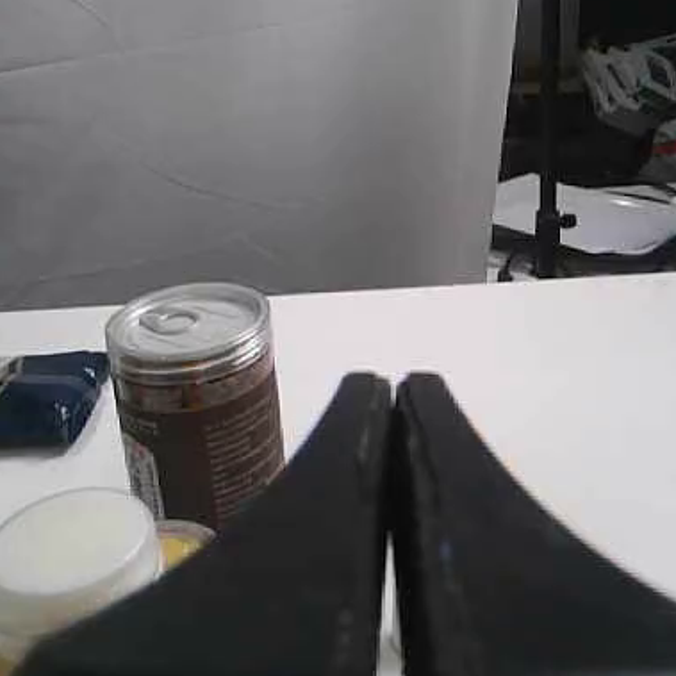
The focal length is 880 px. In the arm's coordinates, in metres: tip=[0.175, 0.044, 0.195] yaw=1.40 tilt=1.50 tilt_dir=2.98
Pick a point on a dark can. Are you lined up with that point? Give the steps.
Dark can: pixel (193, 403)
Spot straight below the gripper: below the picture
Offset right in the picture ≈ -0.087 m
Offset up in the picture ≈ 0.219 m
Picture right, in the arm's axes = (cos(yaw), sin(yaw)) = (cos(1.40), sin(1.40)) = (0.170, 0.985)
Picture up, in the arm's axes = (-sin(yaw), cos(yaw)) = (-0.985, 0.170)
Move = offset right * picture right + offset up * picture up = -0.087 * (0.170, 0.985) + 0.219 * (-0.985, 0.170) = (-0.231, -0.048) m
Target = tip + move = (0.175, 0.044) + (-0.231, -0.048) = (-0.056, -0.004) m
Distance to move = sqrt((-0.231)^2 + (-0.048)^2) = 0.236 m
Lined up (within 0.02 m)? 0.236 >= 0.02, so no
